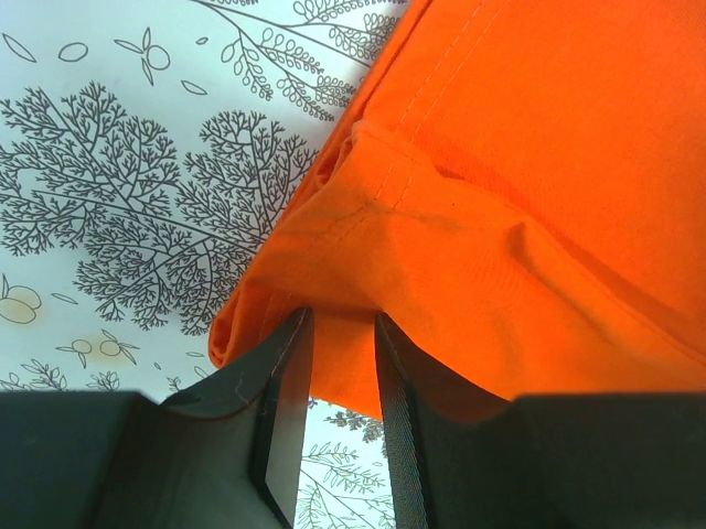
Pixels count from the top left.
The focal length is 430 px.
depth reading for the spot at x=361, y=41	11.5 centimetres
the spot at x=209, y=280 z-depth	14.3 centimetres
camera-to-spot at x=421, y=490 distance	6.3 centimetres
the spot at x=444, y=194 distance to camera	12.7 centimetres
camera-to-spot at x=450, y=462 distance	5.1 centimetres
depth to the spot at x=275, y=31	11.1 centimetres
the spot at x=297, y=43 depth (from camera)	11.3 centimetres
